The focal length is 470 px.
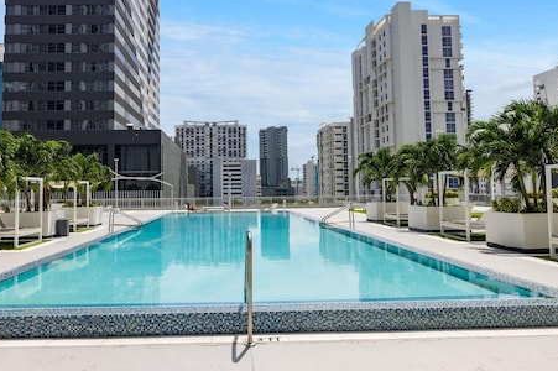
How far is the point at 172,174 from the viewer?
58.7 meters

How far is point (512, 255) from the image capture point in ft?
40.9

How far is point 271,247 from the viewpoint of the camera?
16.4 meters

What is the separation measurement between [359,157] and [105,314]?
26.4 metres

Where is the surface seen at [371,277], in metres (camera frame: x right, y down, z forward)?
(2.05, 2.05, 10.80)

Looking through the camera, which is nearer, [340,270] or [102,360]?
[102,360]

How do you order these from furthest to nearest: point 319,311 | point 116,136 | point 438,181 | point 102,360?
point 116,136, point 438,181, point 319,311, point 102,360

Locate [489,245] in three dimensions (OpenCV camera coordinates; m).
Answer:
(6.04, 1.71, 14.18)

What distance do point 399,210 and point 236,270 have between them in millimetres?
13005

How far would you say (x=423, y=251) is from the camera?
12.3 m

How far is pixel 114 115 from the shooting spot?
5692 centimetres

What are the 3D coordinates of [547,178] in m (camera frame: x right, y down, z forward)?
(6.53, -0.19, 12.02)

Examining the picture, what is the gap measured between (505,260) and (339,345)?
794cm

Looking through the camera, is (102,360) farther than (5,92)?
No

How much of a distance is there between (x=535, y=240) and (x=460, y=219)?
6219mm

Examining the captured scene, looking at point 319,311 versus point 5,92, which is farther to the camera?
point 5,92

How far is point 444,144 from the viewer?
20.6m

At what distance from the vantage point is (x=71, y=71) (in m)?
56.2

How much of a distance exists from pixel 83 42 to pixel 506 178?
5462 cm

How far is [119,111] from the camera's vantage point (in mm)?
59400

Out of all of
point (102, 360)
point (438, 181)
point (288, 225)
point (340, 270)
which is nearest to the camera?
point (102, 360)

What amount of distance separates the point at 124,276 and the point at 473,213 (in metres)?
21.0

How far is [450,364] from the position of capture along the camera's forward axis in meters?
4.61
